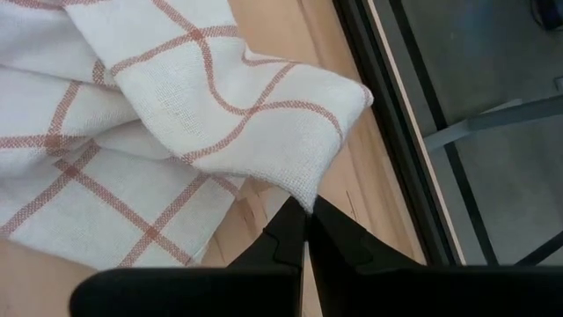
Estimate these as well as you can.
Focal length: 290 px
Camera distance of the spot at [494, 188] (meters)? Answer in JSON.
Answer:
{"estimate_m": 1.601}
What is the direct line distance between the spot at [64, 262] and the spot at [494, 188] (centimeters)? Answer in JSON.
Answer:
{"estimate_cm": 195.8}
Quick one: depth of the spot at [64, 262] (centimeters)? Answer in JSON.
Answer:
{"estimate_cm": 18.2}
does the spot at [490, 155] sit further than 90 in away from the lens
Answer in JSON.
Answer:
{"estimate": false}
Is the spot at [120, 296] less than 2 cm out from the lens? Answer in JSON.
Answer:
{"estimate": false}
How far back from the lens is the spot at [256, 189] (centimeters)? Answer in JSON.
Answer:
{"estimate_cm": 22.5}
